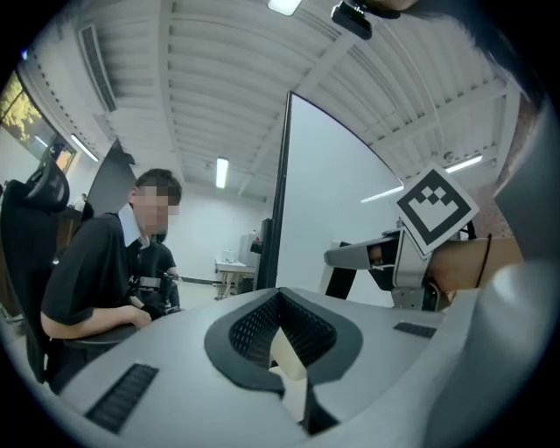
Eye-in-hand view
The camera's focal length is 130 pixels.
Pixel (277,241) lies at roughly 0.28 m from the camera.
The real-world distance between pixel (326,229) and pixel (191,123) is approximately 3.50 m.
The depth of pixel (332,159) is 0.46 m.
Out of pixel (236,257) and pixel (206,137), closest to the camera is pixel (206,137).
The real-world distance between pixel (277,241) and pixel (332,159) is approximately 0.40 m.
